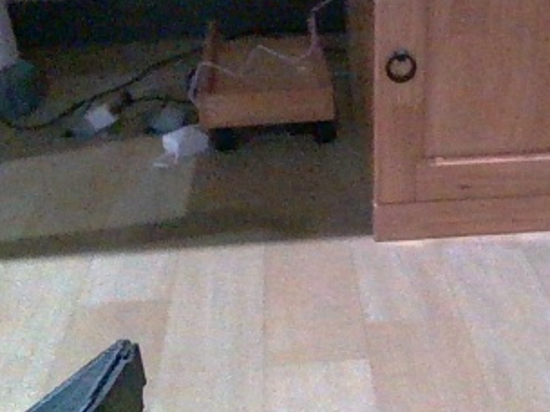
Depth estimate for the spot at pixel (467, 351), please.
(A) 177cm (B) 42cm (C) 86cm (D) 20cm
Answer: C
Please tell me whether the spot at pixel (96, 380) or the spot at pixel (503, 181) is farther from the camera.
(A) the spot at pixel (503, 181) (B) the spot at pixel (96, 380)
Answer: A
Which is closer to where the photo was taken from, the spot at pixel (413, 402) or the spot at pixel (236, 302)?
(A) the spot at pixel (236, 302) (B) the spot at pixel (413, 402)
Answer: B
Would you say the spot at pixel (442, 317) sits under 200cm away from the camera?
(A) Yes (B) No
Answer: A
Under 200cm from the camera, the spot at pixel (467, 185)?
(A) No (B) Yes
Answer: B
